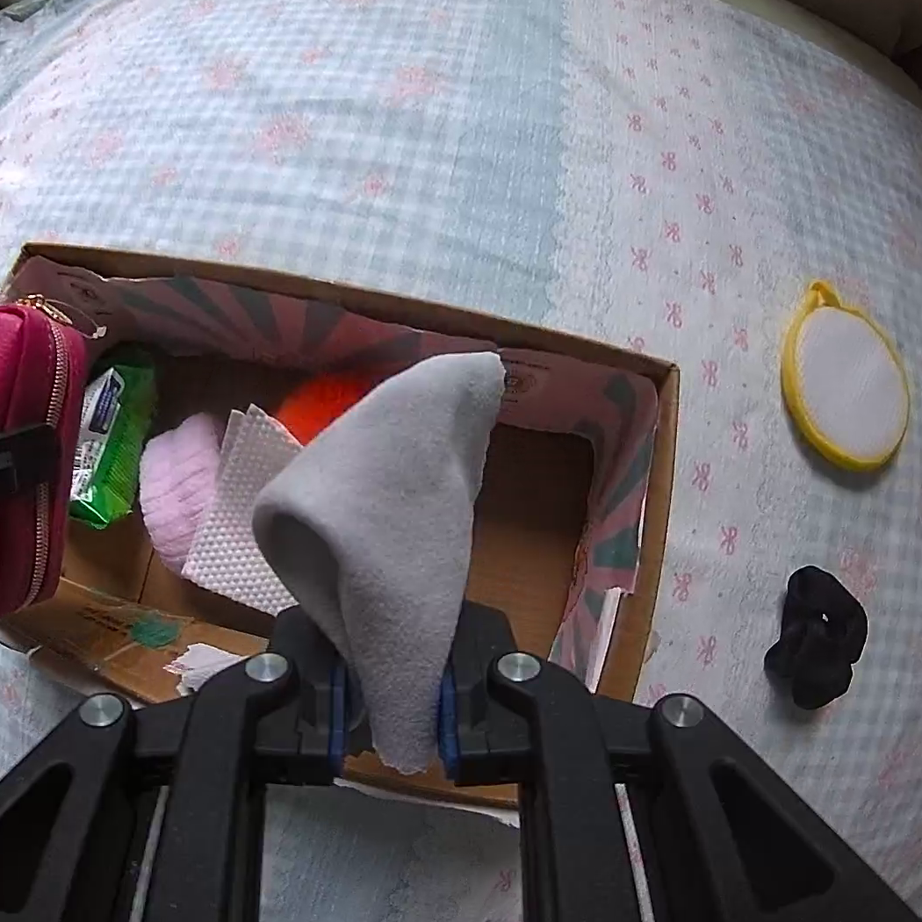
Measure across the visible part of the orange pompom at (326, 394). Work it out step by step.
True span ≈ 3.7 cm
Edge pixels: (286, 428), (352, 373)
Apparent span = √((352 - 286)² + (428 - 373)²) = 86 px
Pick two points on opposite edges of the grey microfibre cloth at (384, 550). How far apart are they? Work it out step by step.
True span ≈ 3.6 cm
Edge pixels: (253, 526), (468, 566)
Apparent span = √((468 - 253)² + (566 - 526)²) = 219 px
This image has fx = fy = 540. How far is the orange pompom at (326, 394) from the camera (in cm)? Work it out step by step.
Depth = focal length · true span / apparent span = 540 · 3.7 / 86 = 23.2 cm
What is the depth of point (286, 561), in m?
0.084
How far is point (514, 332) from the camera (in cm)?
18.9
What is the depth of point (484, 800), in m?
0.146
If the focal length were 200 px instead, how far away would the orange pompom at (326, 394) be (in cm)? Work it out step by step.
Depth = focal length · true span / apparent span = 200 · 3.7 / 86 = 8.6 cm
